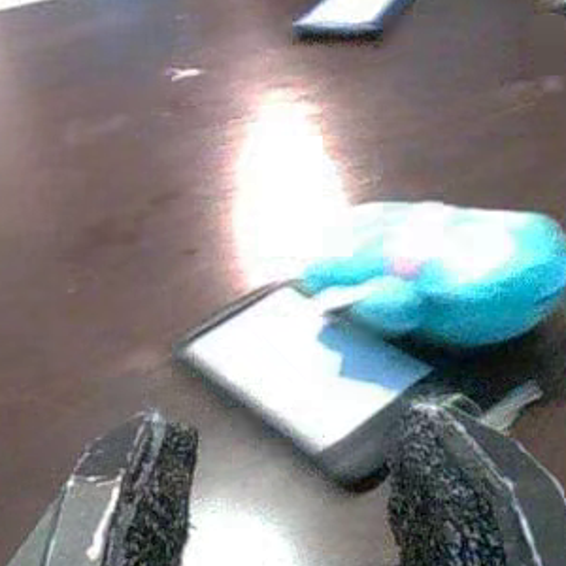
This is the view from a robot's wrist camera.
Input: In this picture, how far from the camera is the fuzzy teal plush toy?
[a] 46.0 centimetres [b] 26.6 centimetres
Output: b
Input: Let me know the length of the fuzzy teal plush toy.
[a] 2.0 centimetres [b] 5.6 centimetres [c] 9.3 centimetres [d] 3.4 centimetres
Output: c
